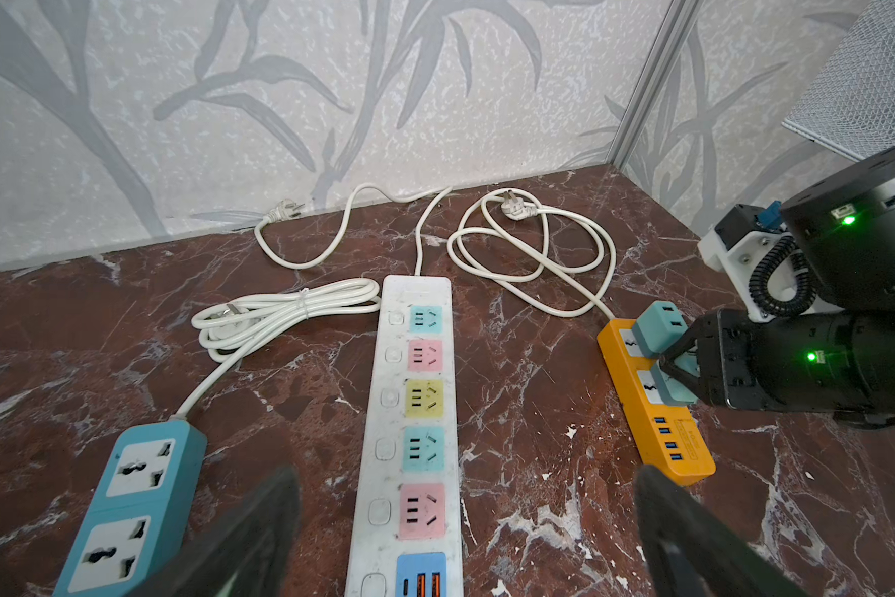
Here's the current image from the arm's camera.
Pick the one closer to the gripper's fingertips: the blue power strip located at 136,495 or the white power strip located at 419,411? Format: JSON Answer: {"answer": "white power strip"}
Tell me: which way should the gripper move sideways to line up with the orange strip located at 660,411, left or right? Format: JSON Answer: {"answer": "right"}
